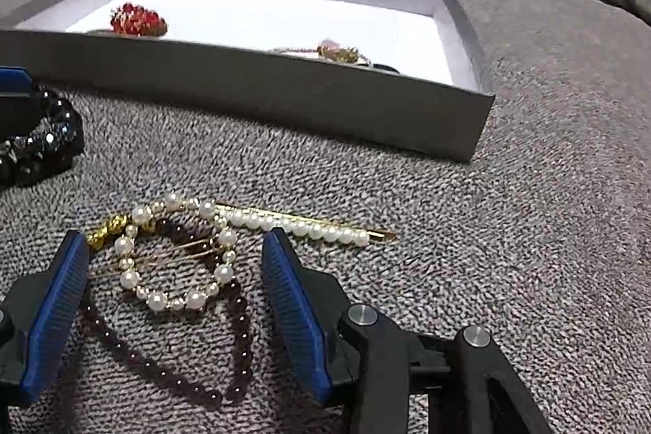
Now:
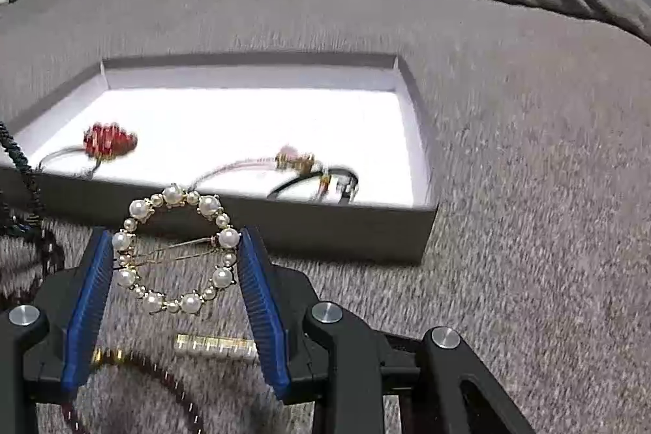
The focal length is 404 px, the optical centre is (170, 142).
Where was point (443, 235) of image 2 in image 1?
[488, 144]
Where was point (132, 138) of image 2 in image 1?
[163, 24]
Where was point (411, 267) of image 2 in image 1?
[462, 165]
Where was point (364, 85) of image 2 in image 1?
[402, 6]
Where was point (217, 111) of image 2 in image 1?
[252, 10]
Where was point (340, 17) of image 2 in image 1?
out of view
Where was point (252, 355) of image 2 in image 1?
[303, 230]
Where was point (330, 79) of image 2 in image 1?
out of view
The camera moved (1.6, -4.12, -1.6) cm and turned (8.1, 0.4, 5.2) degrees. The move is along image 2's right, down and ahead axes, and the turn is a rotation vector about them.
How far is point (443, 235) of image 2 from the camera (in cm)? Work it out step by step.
Same point in image 1: (488, 144)
Lens distortion: too large to triangulate
Depth ≈ 17.2 cm
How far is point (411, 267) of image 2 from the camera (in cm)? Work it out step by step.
Same point in image 1: (462, 165)
Lens distortion: too large to triangulate
Depth ≈ 16.0 cm
